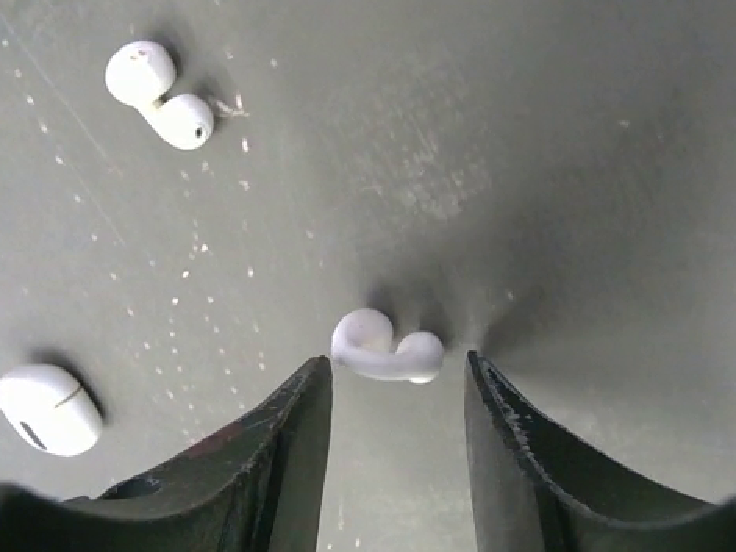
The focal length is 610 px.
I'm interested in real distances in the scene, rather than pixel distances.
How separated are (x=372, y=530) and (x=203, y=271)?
110 millimetres

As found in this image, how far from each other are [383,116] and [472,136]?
21 mm

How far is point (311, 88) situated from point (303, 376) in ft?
0.208

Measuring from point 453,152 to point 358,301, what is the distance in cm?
5.4

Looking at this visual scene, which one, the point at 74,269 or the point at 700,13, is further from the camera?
the point at 74,269

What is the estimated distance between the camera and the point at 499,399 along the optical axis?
11.0 centimetres

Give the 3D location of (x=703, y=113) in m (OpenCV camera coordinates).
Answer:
(0.056, -0.027, 0.097)

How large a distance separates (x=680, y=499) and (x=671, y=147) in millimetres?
62

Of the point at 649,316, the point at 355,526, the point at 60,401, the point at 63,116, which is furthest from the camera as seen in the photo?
the point at 60,401

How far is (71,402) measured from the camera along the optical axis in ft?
0.917

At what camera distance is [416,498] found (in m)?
0.196

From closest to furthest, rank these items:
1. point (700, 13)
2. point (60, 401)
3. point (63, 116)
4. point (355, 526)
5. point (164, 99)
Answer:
point (700, 13), point (164, 99), point (63, 116), point (355, 526), point (60, 401)

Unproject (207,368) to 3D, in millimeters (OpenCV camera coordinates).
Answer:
(-58, 33, 224)

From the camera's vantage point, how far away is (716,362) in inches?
4.60

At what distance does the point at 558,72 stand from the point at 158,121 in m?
0.103

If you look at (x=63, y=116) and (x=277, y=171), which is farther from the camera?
(x=63, y=116)

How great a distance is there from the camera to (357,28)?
125mm

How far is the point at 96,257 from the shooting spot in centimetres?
22.7

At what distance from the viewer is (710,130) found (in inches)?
3.85

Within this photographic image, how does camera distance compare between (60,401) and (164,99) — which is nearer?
(164,99)

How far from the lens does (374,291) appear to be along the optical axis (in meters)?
0.159

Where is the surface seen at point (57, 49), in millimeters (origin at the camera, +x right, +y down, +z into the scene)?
(-88, -64, 180)

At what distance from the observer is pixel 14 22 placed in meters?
0.184
